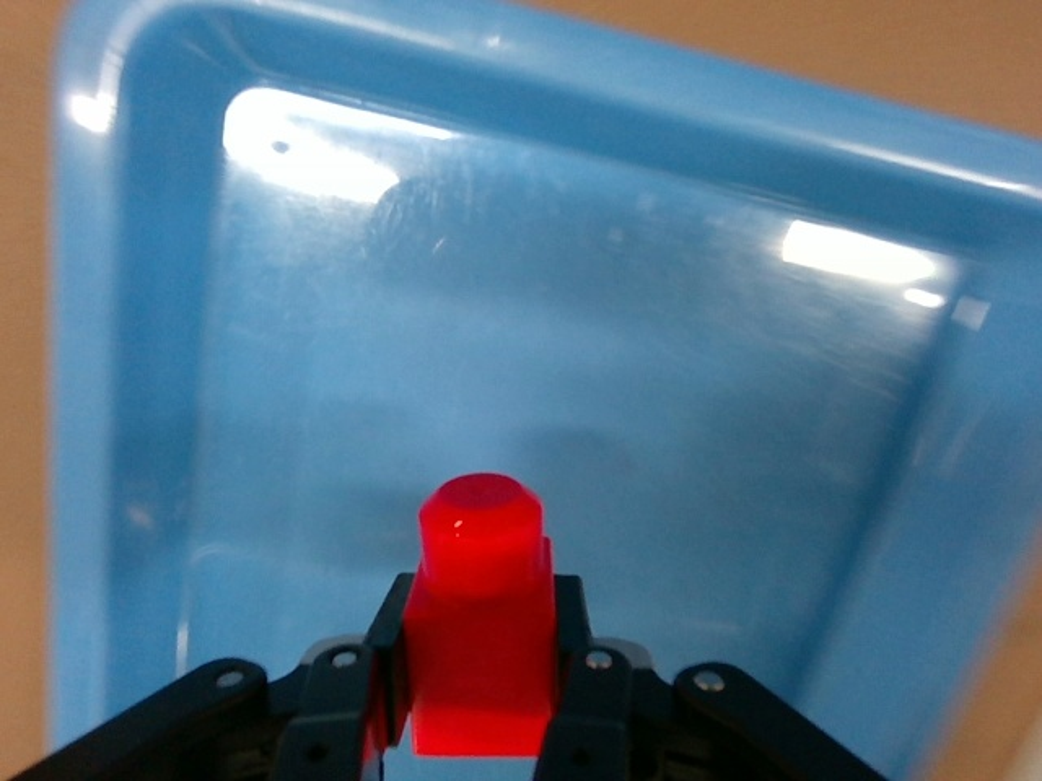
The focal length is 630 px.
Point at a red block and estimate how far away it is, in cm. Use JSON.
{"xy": [479, 610], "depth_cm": 12.7}
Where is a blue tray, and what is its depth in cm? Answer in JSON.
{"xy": [385, 248], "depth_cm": 17.2}
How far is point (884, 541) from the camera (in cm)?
20.3
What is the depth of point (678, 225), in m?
0.174
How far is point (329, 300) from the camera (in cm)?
17.6
